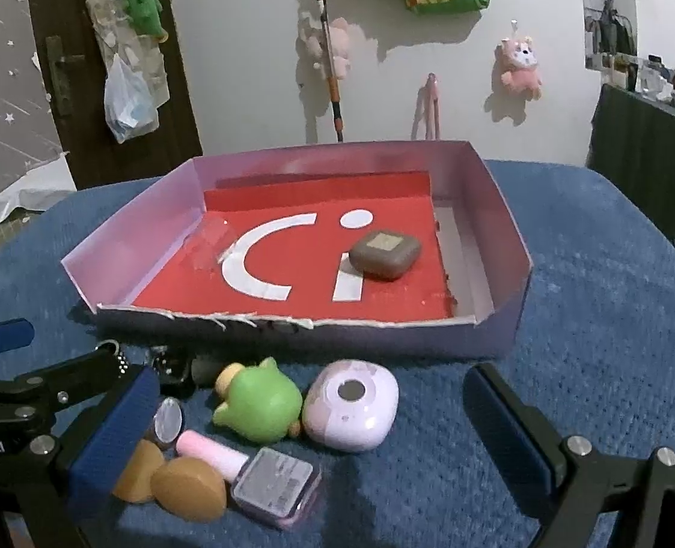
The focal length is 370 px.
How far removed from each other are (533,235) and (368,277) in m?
0.17

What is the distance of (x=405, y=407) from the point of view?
0.19m

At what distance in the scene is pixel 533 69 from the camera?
1.10 m

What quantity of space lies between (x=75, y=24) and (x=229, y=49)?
0.70 metres

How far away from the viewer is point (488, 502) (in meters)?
0.14

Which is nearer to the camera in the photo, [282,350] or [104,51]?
[282,350]

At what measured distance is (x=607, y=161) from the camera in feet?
3.83

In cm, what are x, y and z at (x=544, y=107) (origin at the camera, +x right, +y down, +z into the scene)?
(87.8, -67.9, 124.4)

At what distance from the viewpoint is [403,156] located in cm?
36.0

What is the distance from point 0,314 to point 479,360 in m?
0.48

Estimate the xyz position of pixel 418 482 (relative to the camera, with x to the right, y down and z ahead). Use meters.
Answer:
(0.040, 0.100, 0.154)

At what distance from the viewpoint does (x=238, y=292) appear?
0.29m

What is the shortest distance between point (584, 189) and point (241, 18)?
143.6 centimetres

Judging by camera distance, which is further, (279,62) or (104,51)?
(279,62)

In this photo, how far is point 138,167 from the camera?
1.15 m

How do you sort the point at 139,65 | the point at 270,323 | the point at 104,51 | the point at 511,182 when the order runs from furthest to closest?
the point at 139,65
the point at 104,51
the point at 511,182
the point at 270,323

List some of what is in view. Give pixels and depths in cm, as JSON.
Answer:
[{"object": "shallow cardboard box", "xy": [507, 229], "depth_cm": 21.5}, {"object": "square compact", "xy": [274, 486], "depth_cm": 14.1}, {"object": "lilac case", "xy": [348, 413], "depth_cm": 16.7}, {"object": "green frog toy", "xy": [258, 400], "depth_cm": 17.0}, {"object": "brown rounded case", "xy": [384, 254], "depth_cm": 27.4}, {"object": "pink tube", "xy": [212, 452], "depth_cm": 16.0}]

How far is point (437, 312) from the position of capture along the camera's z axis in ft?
0.80
